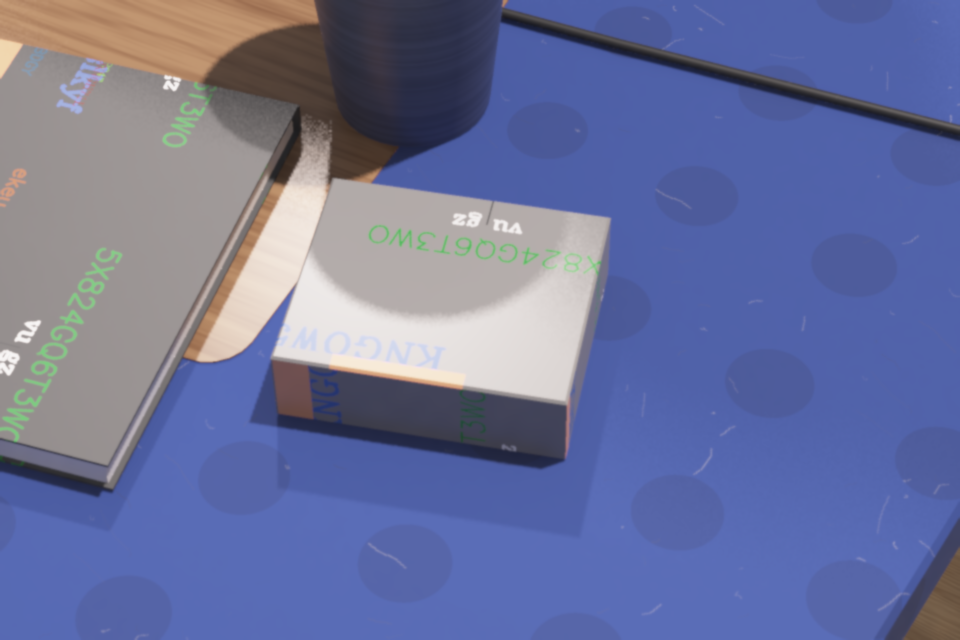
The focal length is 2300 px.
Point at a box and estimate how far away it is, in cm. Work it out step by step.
Pixel: (443, 317)
Opposite edges: (294, 291), (592, 339)
Size in the image = sqrt((592 - 294)^2 + (339 - 291)^2) = 302 px
True size: about 8.7 cm
Distance = focal length * true size / size in the image = 2300 * 8.7 / 302 = 66.3 cm
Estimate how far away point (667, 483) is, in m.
0.648
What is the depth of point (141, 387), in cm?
65.6
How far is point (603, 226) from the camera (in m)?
0.677
